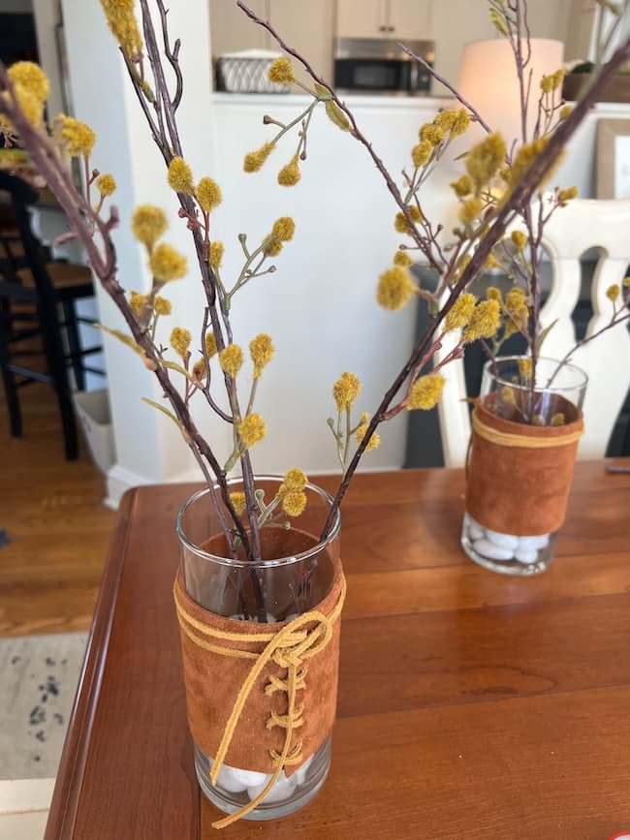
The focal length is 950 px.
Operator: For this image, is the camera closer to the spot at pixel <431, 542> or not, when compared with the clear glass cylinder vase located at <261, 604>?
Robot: no
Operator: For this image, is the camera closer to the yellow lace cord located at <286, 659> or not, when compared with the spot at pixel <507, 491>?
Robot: yes
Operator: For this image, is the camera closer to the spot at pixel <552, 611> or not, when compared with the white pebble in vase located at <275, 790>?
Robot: no
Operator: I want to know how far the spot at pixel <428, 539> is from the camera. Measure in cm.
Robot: about 89.6 cm
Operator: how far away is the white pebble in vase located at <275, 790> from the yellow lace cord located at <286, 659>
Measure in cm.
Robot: about 10.6 cm
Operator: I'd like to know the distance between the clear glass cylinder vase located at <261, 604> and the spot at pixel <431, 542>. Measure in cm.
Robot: about 33.2 cm
